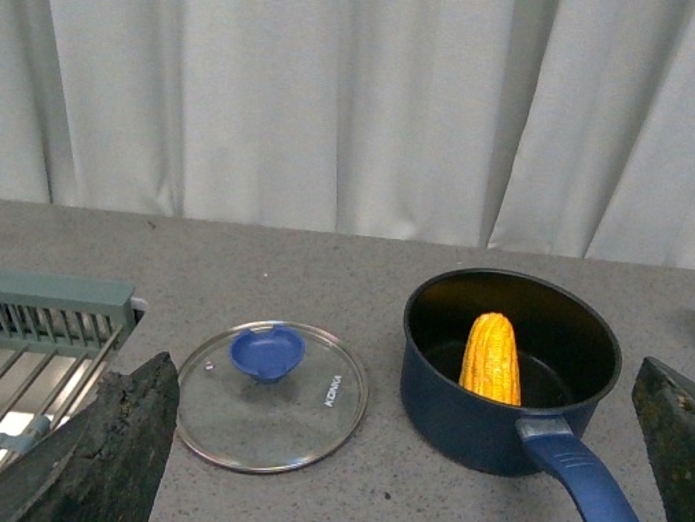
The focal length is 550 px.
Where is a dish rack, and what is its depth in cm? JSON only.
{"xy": [4, 368], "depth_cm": 58.1}
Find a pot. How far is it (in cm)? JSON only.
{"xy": [566, 346], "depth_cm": 49.1}
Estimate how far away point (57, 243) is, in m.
0.67
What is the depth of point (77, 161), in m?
0.70
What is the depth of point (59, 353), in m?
0.61
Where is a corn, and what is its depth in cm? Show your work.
Position in the image: (491, 364)
Opposite edges: (463, 359), (517, 359)
Size in pixels = 517 - 463 = 54 px
True size: about 4.2 cm
Distance from the camera = focal length * true size / size in pixels = 550 * 4.2 / 54 = 42.8 cm
